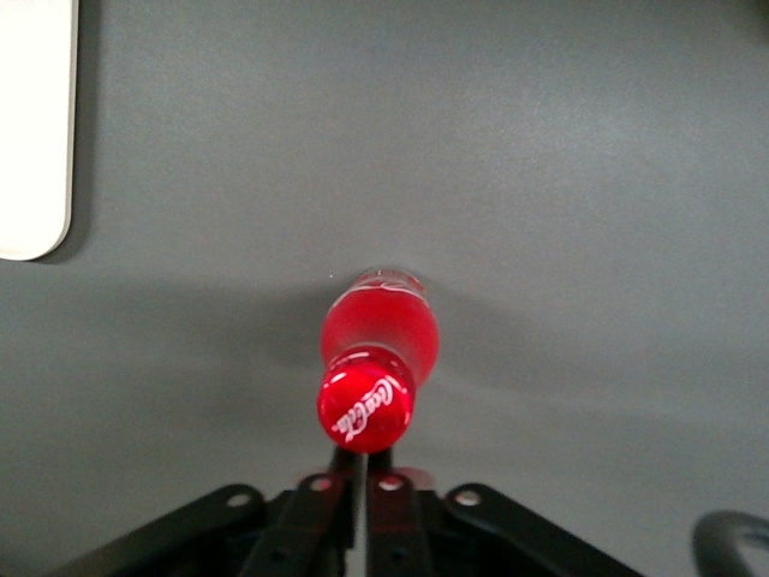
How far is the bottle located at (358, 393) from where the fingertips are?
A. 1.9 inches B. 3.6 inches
A. 1.9 inches
